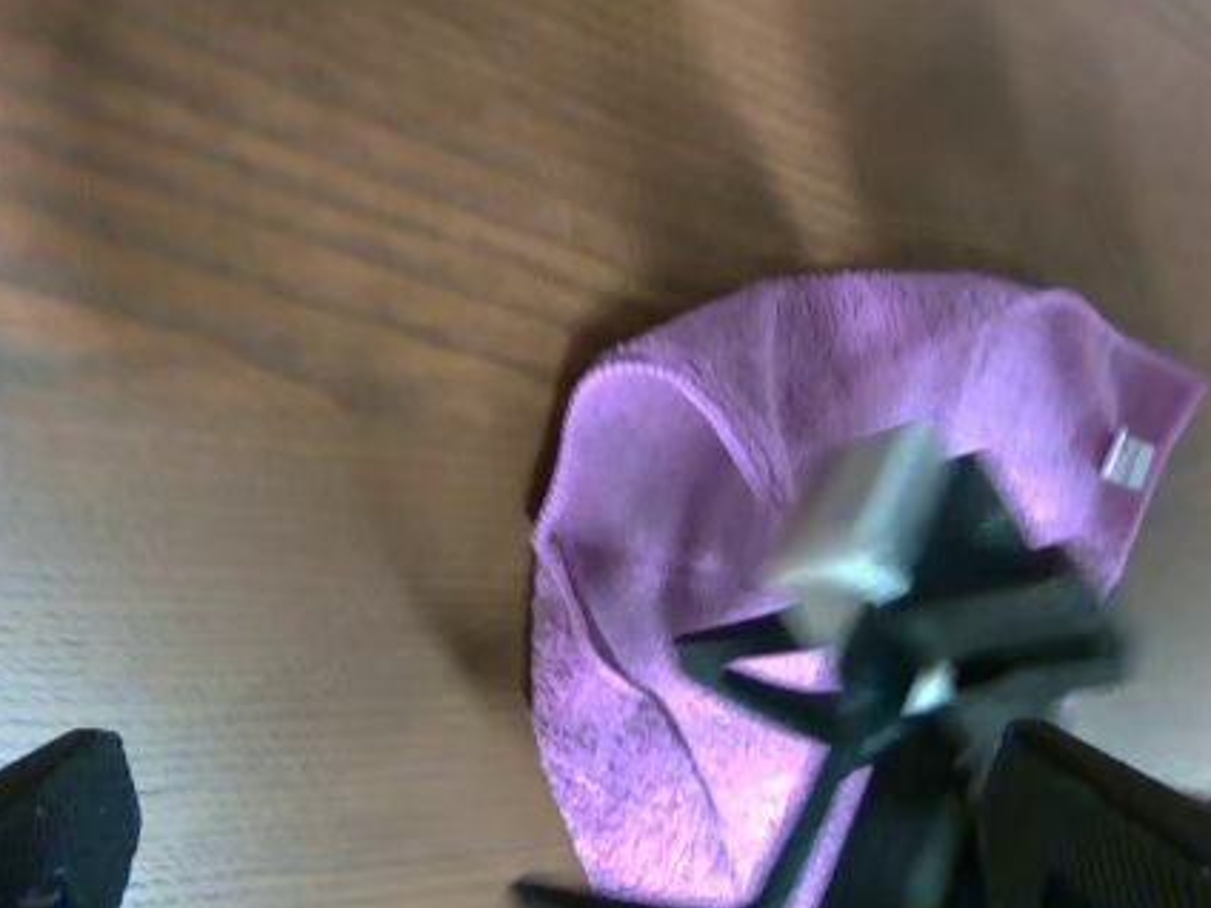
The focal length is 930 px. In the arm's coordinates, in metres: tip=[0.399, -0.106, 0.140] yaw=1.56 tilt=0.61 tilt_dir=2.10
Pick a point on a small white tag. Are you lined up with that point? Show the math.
Small white tag: at (1135, 452)
Where the gripper would land if it went straight down: (215, 494)
Error right in the image ≈ 0.384 m
Error up in the image ≈ -0.017 m (measured in the arm's xy plane; from this camera angle, the point appears above the landing spot)
Image right, in the arm's axes = (cos(yaw), sin(yaw)) = (cos(1.56), sin(1.56)) = (0.011, 1.000)
Image up, in the arm's axes = (-sin(yaw), cos(yaw)) = (-1.000, 0.011)
Move = error right × image right + error up × image up = 0.384 × (0.011, 1.000) + (-0.017) × (-1.000, 0.011) = (0.021, 0.384) m
Target = tip + move = (0.399, -0.106) + (0.021, 0.384) = (0.420, 0.278) m
Length of the move = √(0.021² + 0.384²) = 0.385 m
Lined up (within 0.02 m)? 0.385 ≥ 0.02, so no
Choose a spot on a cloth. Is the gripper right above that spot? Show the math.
Cloth: at (823, 358)
Where the gripper would land if it went straight down: (215, 494)
Error right in the image ≈ 0.190 m
Error up in the image ≈ 0.029 m
Image right, in the arm's axes = (cos(yaw), sin(yaw)) = (cos(1.56), sin(1.56)) = (0.011, 1.000)
Image up, in the arm's axes = (-sin(yaw), cos(yaw)) = (-1.000, 0.011)
Move = error right × image right + error up × image up = 0.190 × (0.011, 1.000) + 0.029 × (-1.000, 0.011) = (-0.027, 0.190) m
Target = tip + move = (0.399, -0.106) + (-0.027, 0.190) = (0.372, 0.084) m
Length of the move = √((-0.027)² + 0.190²) = 0.192 m
Lined up (within 0.02 m)? 0.192 ≥ 0.02, so no
